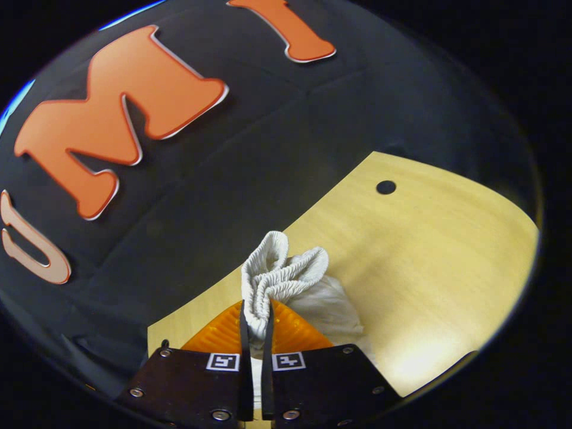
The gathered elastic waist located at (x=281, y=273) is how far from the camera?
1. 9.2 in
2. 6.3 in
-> 2
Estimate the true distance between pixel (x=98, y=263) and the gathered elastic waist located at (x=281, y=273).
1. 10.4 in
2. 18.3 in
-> 2
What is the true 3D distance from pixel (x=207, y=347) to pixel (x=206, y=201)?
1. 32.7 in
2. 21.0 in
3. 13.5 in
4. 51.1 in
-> 3
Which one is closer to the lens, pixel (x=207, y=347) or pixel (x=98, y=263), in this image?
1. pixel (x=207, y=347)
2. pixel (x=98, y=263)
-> 1
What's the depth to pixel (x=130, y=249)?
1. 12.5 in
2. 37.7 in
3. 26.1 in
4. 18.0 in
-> 1
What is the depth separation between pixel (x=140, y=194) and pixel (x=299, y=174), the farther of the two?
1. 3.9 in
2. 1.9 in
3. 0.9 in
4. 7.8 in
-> 4
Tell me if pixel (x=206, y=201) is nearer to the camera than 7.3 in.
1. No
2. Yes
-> 1
